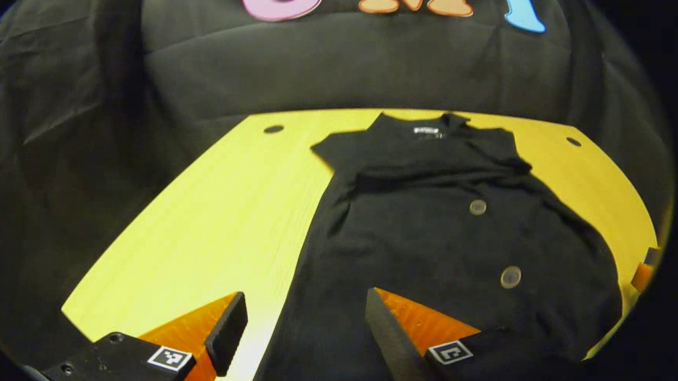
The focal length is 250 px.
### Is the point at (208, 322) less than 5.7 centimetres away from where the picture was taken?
nope

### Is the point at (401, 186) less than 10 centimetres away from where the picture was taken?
nope

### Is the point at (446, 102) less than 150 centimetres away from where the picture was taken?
yep

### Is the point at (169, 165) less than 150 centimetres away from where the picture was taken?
yep

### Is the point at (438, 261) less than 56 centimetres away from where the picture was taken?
yep

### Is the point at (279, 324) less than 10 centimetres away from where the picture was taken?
nope

